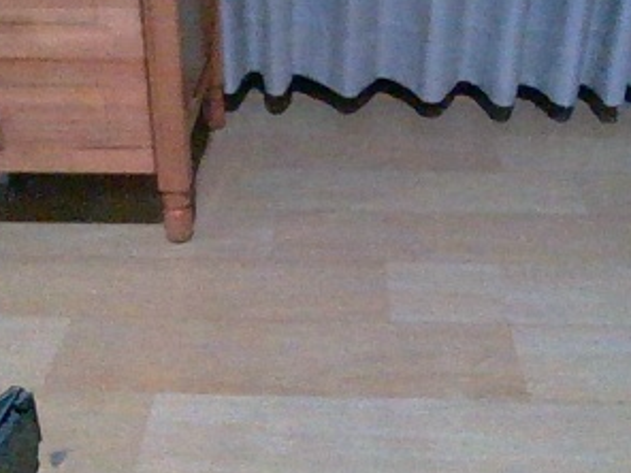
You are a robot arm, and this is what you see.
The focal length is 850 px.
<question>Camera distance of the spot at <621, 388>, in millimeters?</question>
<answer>~907 millimeters</answer>
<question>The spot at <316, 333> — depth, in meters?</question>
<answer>~0.989 meters</answer>
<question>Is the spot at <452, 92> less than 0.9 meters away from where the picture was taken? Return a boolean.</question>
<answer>False</answer>
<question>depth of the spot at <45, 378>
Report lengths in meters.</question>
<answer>~0.918 meters</answer>
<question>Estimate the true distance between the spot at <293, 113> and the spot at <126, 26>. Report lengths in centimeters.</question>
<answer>~58.3 centimeters</answer>
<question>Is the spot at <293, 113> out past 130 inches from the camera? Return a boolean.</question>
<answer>False</answer>
